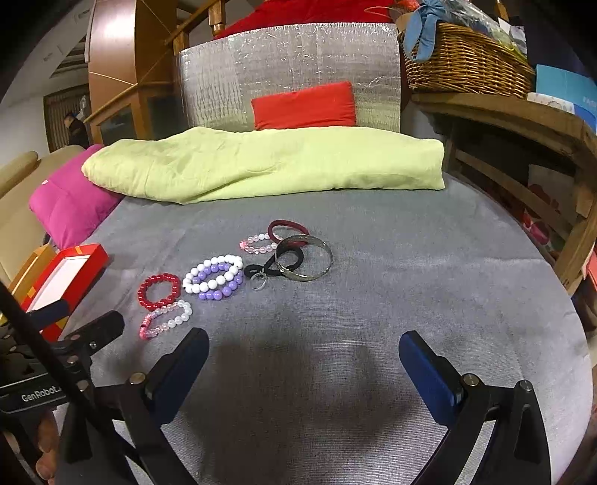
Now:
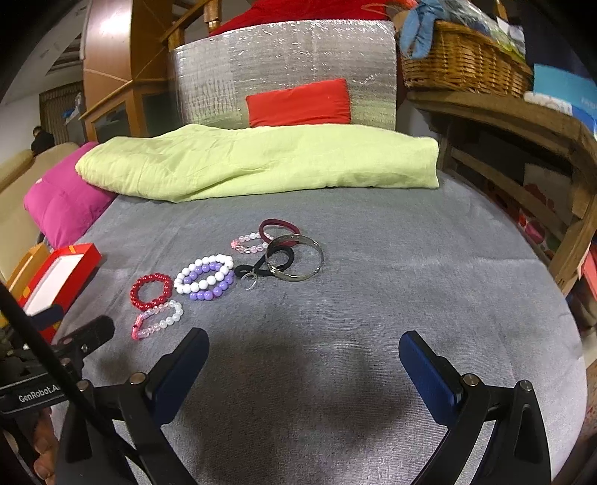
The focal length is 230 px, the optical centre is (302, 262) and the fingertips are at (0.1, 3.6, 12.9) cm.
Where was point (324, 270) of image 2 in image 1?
[333, 270]
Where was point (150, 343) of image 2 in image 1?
[158, 342]
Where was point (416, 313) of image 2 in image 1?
[424, 312]
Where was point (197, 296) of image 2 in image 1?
[206, 296]
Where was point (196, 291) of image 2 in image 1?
[205, 290]
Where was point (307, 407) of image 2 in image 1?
[317, 406]
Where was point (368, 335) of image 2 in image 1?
[378, 334]
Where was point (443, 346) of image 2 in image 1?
[452, 344]
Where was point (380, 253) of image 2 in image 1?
[387, 253]
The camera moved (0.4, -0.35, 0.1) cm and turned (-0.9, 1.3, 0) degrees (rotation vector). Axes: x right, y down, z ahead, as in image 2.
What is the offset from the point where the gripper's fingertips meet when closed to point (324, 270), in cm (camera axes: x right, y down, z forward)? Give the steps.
Match in image 1: (333, 270)
Lens distortion: small
With the camera's turn undone = (333, 270) rotated by (0.9, -1.3, 0) degrees = (328, 266)
Shift in x = 328 - 324 = 4 px, too small to triangulate
Depth by eye ~ 23.6 cm
Right of the camera = (x - centre x) * depth / focal length = (324 - 302) * 23.6 / 230 = 2.3 cm
Down from the camera = (y - centre y) * depth / focal length = (270 - 262) * 23.6 / 230 = 0.8 cm
Offset = (right, down, depth) - fingertips = (2.3, 0.8, 23.6) - (0.1, 3.6, 12.9) = (2.2, -2.8, 10.7) cm
If I closed now, would that point be between the fingertips? no
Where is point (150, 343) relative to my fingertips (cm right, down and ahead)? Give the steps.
Match in image 1: (158, 342)
Lens distortion: too large to triangulate
Depth by eye ~ 17.1 cm
Right of the camera ~ -14.2 cm
Down from the camera ~ 7.5 cm
Offset = (right, down, depth) - fingertips = (-14.2, 7.5, 17.1) - (0.1, 3.6, 12.9) = (-14.3, 3.9, 4.2) cm
If I closed now, would that point be between the fingertips? no
